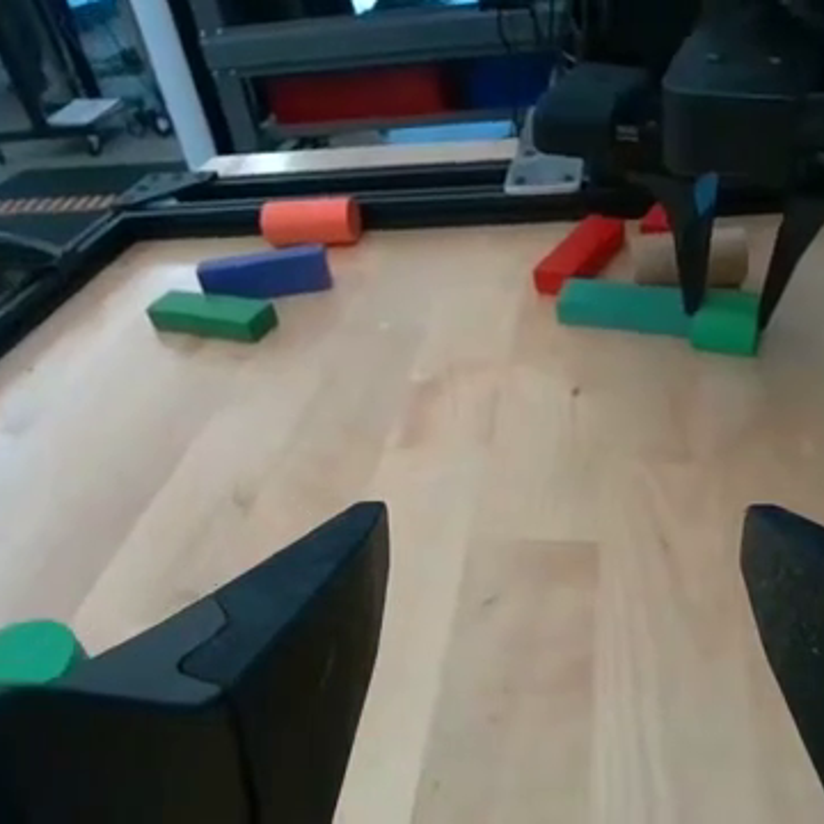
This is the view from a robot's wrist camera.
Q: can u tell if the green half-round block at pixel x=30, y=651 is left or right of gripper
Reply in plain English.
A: To grasp the green half-round block at pixel x=30, y=651, the jaws have to slide left.
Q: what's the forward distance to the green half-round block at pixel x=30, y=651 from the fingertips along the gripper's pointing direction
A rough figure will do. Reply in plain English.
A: The remaining forward travel before the fingers are even with the green half-round block at pixel x=30, y=651 is 2 inches.
